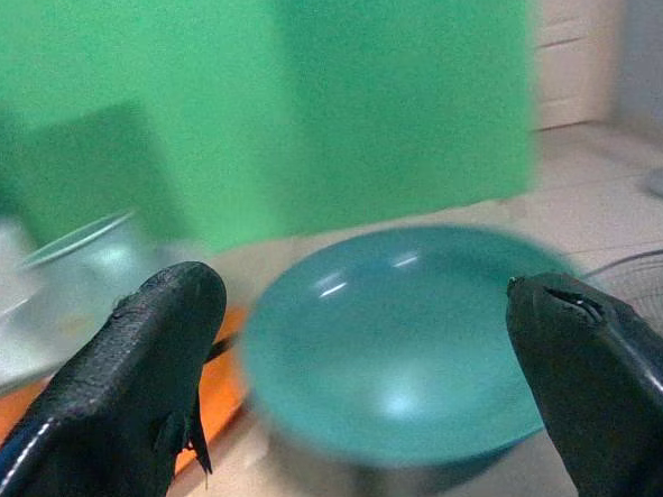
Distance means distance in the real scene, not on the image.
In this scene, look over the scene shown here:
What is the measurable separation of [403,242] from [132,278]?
21.2 cm

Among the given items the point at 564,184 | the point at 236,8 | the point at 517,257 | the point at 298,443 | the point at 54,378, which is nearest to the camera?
the point at 54,378

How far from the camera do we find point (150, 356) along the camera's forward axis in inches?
2.64

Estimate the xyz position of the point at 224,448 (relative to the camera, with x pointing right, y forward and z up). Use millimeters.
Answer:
(-63, 271, -119)

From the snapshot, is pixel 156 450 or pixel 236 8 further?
pixel 236 8

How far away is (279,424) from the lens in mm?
250

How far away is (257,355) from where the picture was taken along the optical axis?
0.297 m

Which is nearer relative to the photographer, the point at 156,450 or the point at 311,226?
the point at 156,450

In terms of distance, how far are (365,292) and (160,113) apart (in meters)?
0.271

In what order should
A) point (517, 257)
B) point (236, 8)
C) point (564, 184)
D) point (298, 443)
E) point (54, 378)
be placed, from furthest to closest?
1. point (564, 184)
2. point (236, 8)
3. point (517, 257)
4. point (298, 443)
5. point (54, 378)

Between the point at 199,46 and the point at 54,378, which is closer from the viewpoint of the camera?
the point at 54,378

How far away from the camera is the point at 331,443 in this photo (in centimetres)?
23.4

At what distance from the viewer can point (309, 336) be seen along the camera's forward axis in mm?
329

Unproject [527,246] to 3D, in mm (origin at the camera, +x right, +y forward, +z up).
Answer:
(146, 341, 2)

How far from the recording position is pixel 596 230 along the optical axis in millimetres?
398

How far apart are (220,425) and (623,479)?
24.6cm

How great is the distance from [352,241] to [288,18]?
0.210 meters

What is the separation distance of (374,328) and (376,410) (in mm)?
74

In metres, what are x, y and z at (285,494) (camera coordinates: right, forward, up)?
(-0.024, 0.238, -0.129)

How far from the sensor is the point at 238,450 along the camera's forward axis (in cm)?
26.7

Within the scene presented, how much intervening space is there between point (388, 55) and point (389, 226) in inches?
6.66

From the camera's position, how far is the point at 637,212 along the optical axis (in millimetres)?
411

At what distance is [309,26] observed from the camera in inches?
16.28
